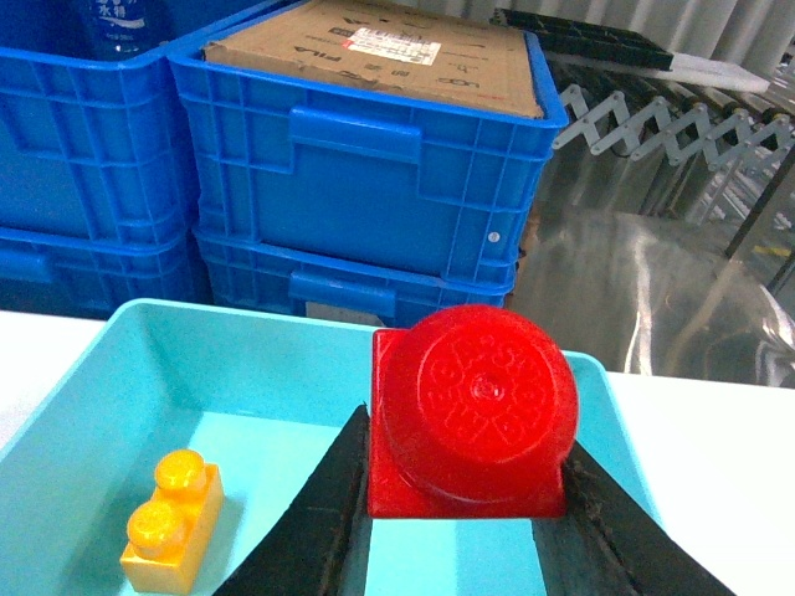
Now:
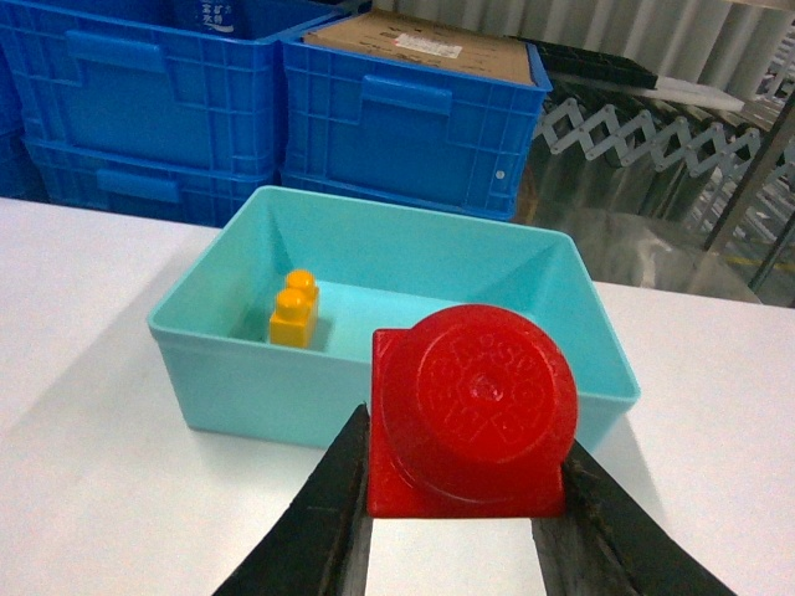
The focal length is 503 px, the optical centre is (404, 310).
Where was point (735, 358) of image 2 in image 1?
out of view
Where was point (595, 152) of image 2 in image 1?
[602, 145]
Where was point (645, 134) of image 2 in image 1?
[658, 124]
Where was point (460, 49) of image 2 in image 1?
[437, 47]
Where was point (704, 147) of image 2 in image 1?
[726, 136]
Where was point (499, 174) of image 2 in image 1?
[493, 236]
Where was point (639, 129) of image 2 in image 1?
[651, 119]
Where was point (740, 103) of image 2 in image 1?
[765, 83]
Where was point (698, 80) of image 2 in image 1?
[713, 52]
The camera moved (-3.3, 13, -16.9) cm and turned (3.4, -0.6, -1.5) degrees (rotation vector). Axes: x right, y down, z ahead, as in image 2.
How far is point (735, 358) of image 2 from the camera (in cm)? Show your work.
In image 1: out of view, so can't triangulate
Depth: about 53.9 cm
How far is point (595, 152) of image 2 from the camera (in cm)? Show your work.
In image 1: (602, 145)
Lens distortion: small
With the camera's turn undone = (602, 145) rotated by (-3.4, 0.6, 1.5) degrees = (608, 182)
Shift in y = 182 - 152 = 30 px
Pixels from centre = 182 - 310 = -128 px
Depth = (focal length * move down - pixels from centre * move ahead) / shift = (503 * 13 - (-128) * (-16.9)) / 30 = (6539 - 2163.2) / 30 = 4375.8 / 30 = 145.9 cm
